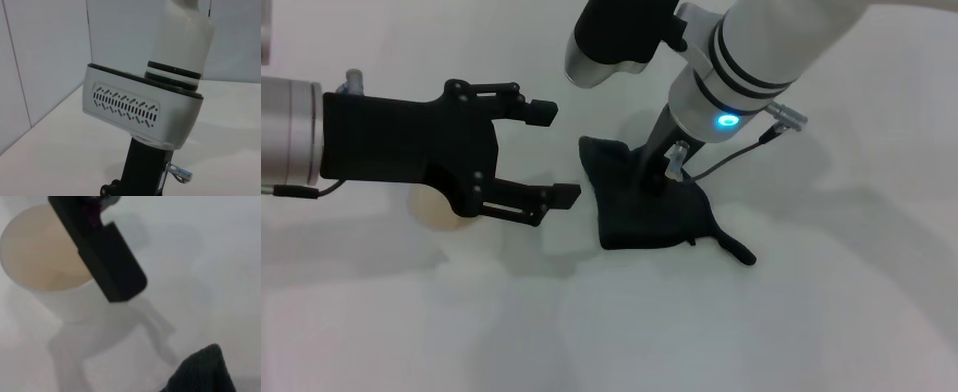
please estimate depth for the spot at 73,348
Answer: approx. 22.2 cm
Checking: how far is the spot at 22,242 from the spot at 162,227?
Answer: approx. 16.1 cm
Where along the depth axis is the spot at 162,227, counting from the camera?
Answer: approx. 28.9 cm
